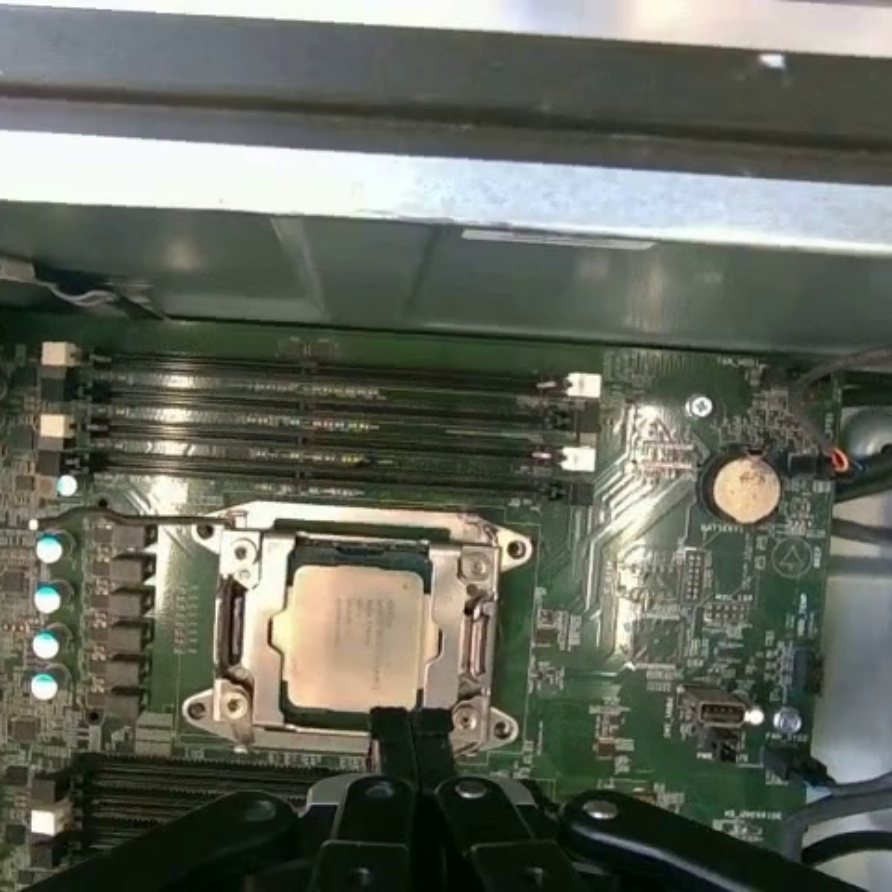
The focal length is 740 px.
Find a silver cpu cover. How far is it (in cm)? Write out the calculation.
Location: (341, 623)
Edges: (216, 622), (494, 638)
Size in the image = sqrt((494 - 216)**2 + (638 - 622)**2) = 278 px
Physical size ~ 8.3 cm
Depth = focal length * physical size / size in the image = 740 * 8.3 / 278 = 22.1 cm
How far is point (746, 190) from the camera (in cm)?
7.2
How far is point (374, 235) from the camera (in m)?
0.128
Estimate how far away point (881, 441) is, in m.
0.236
